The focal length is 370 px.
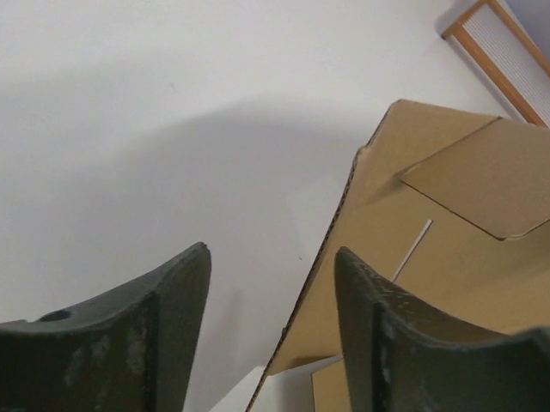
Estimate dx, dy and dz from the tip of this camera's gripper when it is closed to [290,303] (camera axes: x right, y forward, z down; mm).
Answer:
(12, 107, 49)

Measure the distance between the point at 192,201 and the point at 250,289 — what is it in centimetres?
7.1

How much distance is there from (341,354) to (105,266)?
0.540 feet

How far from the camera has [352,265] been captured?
0.118m

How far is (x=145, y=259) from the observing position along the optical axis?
8.85 inches

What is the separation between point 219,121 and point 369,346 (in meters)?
0.230

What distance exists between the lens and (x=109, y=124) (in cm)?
24.4

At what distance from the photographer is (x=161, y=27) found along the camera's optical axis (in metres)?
0.291

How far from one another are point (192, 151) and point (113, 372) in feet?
0.690

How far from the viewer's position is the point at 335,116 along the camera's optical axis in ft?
1.130

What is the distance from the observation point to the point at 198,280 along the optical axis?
0.427 ft

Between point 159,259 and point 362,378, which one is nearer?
point 362,378

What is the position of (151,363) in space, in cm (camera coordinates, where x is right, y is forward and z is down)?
(-2.9, 8.8, 3.7)

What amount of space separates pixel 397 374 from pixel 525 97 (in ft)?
2.001

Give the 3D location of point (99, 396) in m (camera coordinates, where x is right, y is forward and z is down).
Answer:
(-0.031, 0.065, 0.033)

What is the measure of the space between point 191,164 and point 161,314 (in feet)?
0.588

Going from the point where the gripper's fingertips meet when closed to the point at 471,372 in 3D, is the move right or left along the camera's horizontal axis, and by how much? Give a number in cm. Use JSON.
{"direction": "right", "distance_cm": 2.6}

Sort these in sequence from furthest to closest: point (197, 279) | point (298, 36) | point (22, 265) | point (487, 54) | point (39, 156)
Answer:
point (487, 54) > point (298, 36) > point (39, 156) > point (22, 265) > point (197, 279)

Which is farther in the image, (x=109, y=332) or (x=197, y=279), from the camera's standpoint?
(x=197, y=279)

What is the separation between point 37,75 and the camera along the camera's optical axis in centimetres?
23.4

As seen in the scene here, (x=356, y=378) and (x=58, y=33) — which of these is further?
(x=58, y=33)

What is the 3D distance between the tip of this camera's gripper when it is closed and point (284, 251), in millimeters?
120

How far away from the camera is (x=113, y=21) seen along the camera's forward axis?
0.273 m

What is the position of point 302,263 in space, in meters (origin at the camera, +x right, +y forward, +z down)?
(0.021, 0.272, 0.043)

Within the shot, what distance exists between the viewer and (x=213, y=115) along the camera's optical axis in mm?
284

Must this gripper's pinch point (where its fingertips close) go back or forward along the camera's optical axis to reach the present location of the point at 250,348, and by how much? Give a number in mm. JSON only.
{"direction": "forward", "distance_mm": 84}

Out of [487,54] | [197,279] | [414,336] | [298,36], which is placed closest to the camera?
[414,336]
